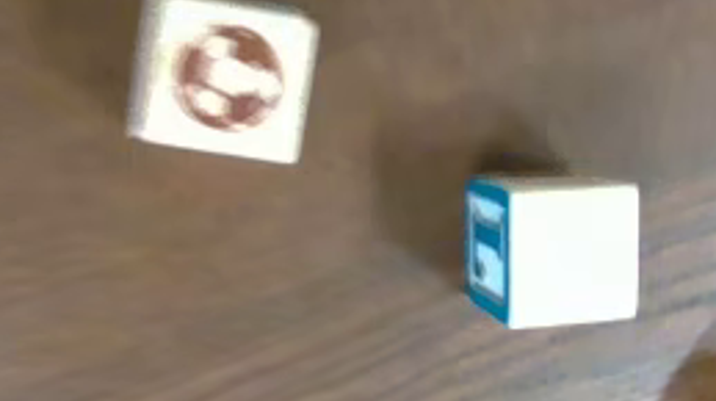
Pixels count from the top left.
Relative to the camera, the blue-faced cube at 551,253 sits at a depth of 0.199 metres.
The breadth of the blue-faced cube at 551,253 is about 0.040 metres.
